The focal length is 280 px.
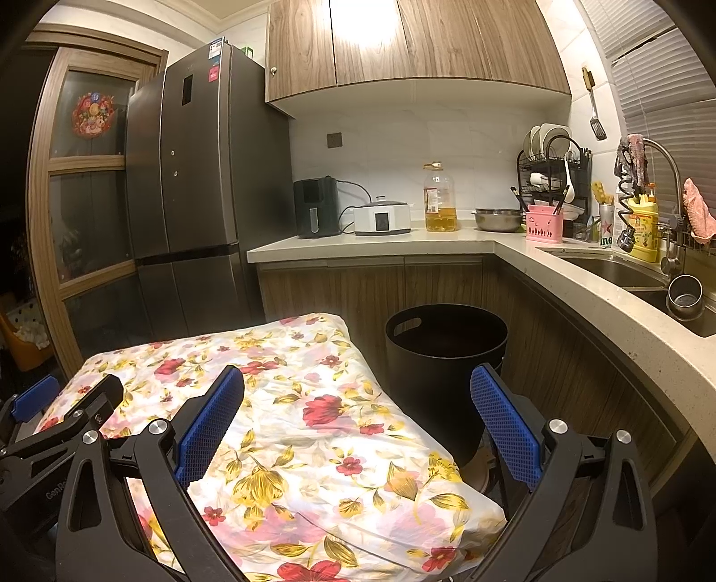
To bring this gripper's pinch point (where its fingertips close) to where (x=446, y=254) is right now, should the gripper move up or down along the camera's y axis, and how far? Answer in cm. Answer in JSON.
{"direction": "up", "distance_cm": 17.5}

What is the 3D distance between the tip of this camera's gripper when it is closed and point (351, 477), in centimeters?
22.8

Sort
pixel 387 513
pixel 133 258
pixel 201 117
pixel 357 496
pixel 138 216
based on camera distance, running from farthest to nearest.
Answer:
pixel 133 258 > pixel 138 216 > pixel 201 117 > pixel 357 496 > pixel 387 513

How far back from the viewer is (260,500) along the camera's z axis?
239mm

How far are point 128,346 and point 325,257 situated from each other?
1240mm

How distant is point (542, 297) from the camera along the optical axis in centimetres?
56.1

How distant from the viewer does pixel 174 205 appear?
37.83 inches

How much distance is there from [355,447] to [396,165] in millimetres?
1426

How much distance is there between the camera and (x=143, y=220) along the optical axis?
1.024 meters

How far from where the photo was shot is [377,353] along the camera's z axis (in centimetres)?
113.6

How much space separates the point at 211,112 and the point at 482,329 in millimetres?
1174

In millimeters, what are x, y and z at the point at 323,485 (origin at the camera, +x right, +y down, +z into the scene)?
(-37, 222, 262)

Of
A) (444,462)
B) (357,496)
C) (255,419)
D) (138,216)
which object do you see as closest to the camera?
(357,496)

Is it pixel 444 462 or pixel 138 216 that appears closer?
pixel 444 462

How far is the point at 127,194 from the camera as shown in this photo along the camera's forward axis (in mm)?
1011

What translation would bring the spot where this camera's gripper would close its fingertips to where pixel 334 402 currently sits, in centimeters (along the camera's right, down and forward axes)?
(-3.4, 13.4, 27.7)

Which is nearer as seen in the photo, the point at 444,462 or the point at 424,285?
the point at 444,462

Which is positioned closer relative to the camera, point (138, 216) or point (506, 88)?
point (506, 88)

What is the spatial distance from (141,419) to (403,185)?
149.8 centimetres

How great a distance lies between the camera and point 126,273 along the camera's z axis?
1.108 meters

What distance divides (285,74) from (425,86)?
2.245 ft

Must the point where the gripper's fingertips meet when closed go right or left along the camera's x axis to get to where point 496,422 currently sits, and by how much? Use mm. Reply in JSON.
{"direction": "right", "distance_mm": 50}

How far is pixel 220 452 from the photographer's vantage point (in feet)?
0.970

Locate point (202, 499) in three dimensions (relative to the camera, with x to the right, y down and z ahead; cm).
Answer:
(-18.3, 24.6, 22.2)

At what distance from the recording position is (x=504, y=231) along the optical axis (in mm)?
1167

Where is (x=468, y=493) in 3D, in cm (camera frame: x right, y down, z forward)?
(12.7, 22.7, 23.3)

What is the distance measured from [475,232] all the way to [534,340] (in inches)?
27.78
